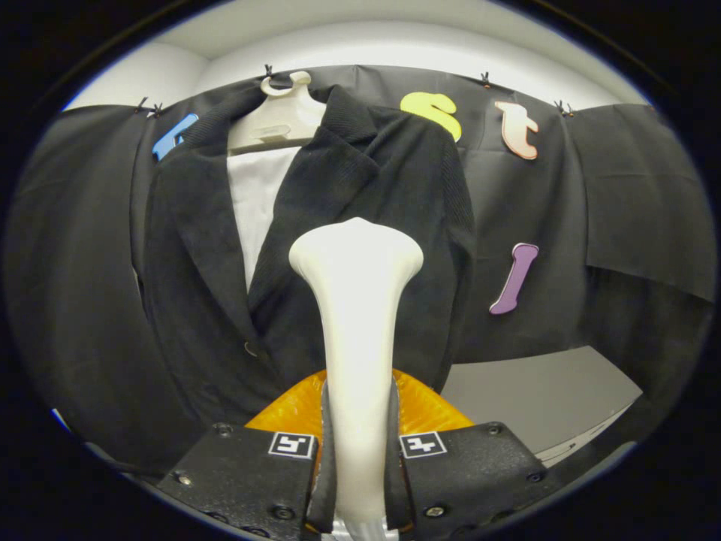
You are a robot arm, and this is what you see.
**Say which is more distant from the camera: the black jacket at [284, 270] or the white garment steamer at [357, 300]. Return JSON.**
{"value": "black jacket"}

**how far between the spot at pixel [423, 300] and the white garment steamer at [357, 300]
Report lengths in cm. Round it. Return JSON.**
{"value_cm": 13}

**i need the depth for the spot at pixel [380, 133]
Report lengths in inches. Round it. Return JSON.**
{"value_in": 8}

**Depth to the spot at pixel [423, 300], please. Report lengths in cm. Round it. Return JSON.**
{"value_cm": 23}

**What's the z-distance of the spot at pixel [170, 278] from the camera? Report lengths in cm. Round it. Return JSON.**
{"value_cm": 20}

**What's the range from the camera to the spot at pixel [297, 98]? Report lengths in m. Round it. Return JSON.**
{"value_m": 0.21}

